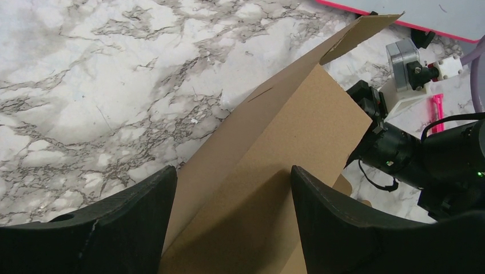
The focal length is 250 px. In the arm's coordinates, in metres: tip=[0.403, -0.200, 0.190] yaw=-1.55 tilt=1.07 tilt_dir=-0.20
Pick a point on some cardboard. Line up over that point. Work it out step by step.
Cardboard: at (298, 124)
Where the gripper would land: (232, 171)
Offset right in the image ≈ 0.041 m
Offset up in the image ≈ 0.030 m
Image right, in the arm's axes = (cos(yaw), sin(yaw)) = (cos(-1.55), sin(-1.55)) = (0.021, -1.000)
Image up, in the arm's axes = (-sin(yaw), cos(yaw)) = (1.000, 0.021)
Move = offset right × image right + offset up × image up = 0.041 × (0.021, -1.000) + 0.030 × (1.000, 0.021) = (0.031, -0.040) m
Goal = tip + move = (0.403, -0.200) + (0.031, -0.040) = (0.434, -0.240) m
Length of the move = √(0.031² + (-0.040)²) = 0.051 m
Lined up before moving (within 0.02 m)? 0.051 ≥ 0.02, so no
